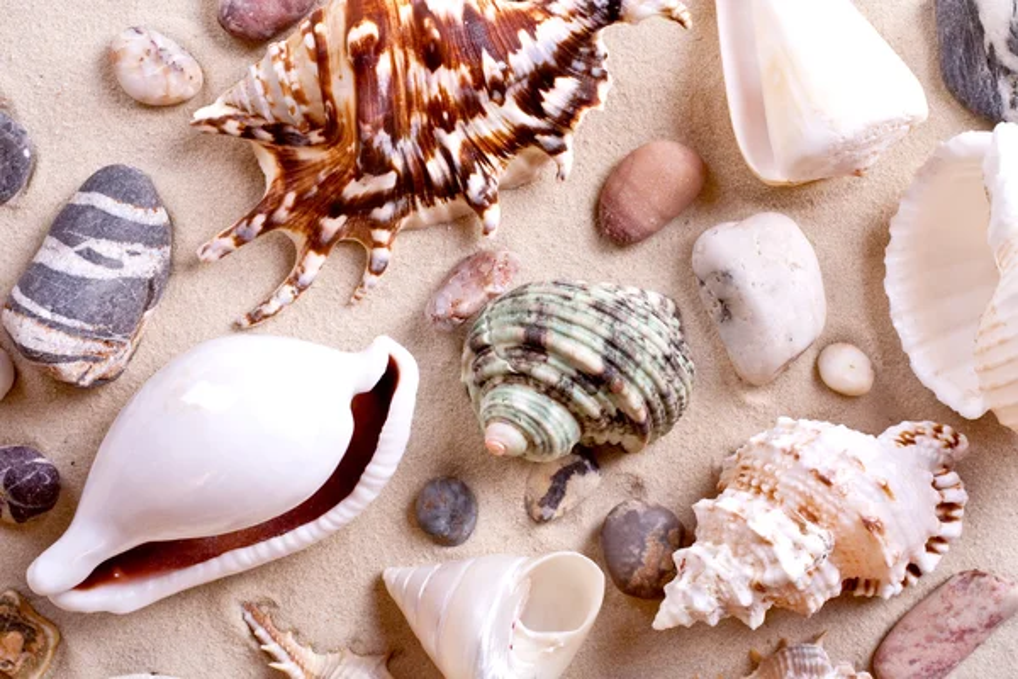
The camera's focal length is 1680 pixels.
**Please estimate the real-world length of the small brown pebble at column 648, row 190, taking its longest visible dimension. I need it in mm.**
Around 25 millimeters, longest side.

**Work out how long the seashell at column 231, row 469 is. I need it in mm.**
Roughly 84 millimeters at its longest.

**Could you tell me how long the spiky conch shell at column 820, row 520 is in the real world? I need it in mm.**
Roughly 65 millimeters.

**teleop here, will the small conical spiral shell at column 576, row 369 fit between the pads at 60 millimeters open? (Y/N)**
Y

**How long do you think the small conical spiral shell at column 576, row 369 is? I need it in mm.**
Roughly 45 millimeters at its longest.

